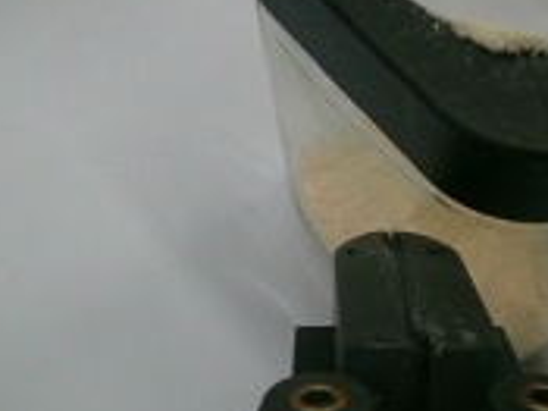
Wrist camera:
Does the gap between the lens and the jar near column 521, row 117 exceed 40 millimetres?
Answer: yes
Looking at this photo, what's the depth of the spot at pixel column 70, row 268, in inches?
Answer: I'd say 6.7 inches.
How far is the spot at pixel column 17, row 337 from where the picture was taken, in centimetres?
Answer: Somewhere near 16.1 centimetres.
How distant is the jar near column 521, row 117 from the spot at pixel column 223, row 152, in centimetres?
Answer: I get 11.4 centimetres.
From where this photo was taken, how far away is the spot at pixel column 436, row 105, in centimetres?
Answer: Roughly 7.8 centimetres.
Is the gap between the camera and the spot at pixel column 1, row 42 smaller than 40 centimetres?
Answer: yes
